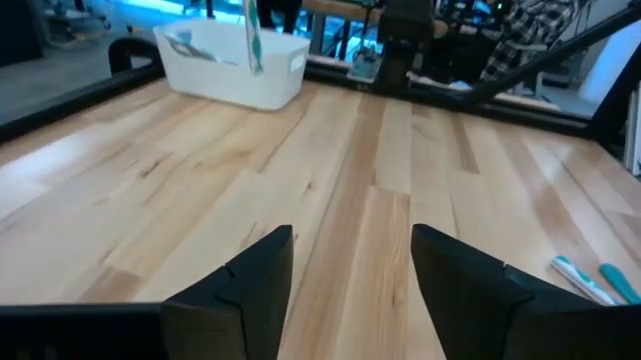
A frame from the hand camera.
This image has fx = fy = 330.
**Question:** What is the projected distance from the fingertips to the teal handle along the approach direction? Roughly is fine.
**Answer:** 14cm

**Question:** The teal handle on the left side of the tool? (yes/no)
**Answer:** no

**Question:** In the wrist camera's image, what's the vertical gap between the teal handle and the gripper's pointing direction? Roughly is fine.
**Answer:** 11cm down

